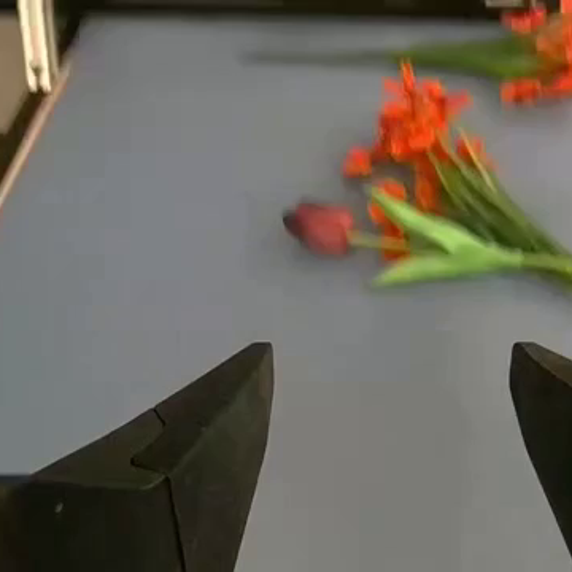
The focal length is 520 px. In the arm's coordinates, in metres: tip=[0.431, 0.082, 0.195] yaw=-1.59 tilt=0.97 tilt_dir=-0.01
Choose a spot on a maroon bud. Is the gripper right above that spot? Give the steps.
Maroon bud: at (320, 226)
Going straight down, the gripper lands at: (382, 532)
Error right in the picture: about -0.035 m
Error up in the picture: about 0.177 m
Picture right, in the arm's axes = (cos(yaw), sin(yaw)) = (cos(-1.59), sin(-1.59)) = (-0.019, -1.000)
Picture up, in the arm's axes = (-sin(yaw), cos(yaw)) = (1.000, -0.019)
Move = error right * picture right + error up * picture up = -0.035 * (-0.019, -1.000) + 0.177 * (1.000, -0.019) = (0.178, 0.032) m
New position = tip + move = (0.431, 0.082) + (0.178, 0.032) = (0.609, 0.114) m
Length of the move = sqrt(0.178^2 + 0.032^2) = 0.181 m
Lined up (within 0.02 m)? 0.181 >= 0.02, so no
